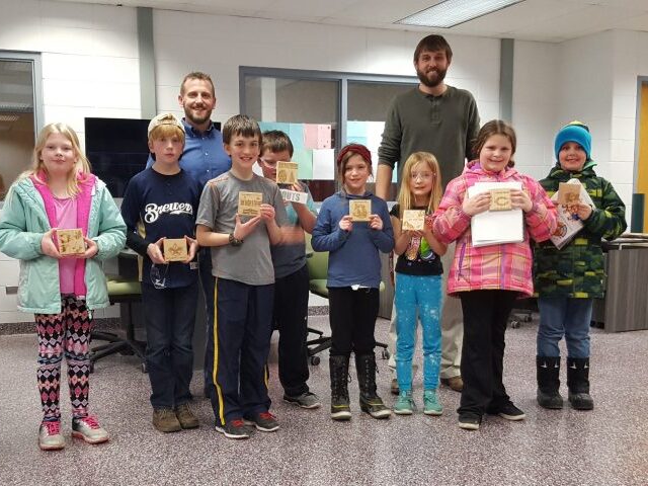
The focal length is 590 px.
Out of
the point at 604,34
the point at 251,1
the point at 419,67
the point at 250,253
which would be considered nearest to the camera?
the point at 250,253

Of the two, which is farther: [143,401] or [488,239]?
[143,401]

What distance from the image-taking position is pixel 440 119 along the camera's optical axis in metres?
3.07

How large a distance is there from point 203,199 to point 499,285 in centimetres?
129

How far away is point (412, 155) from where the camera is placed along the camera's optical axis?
2.78 m

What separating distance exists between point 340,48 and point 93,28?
2226 millimetres

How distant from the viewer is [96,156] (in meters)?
4.83

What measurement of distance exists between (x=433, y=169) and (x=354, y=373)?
1.47 metres

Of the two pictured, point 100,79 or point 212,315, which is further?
point 100,79

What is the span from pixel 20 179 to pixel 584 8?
4828 millimetres

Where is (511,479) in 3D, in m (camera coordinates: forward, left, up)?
(2.17, -0.68, -0.86)

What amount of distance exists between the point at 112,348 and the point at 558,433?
8.92ft

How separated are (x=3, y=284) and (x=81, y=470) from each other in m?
3.15

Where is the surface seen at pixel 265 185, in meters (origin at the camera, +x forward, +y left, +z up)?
(2.56, 0.25, 0.25)

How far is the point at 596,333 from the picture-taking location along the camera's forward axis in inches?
188

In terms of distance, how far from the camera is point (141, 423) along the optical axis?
2731mm

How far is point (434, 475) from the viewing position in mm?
2195

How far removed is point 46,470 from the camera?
224 cm

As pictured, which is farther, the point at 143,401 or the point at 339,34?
the point at 339,34

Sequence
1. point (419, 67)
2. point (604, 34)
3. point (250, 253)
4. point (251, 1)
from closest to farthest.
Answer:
point (250, 253), point (419, 67), point (251, 1), point (604, 34)

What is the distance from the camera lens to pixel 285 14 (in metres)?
5.28

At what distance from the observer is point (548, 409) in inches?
114

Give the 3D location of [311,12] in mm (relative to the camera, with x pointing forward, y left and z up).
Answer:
(5222, 111, 2024)
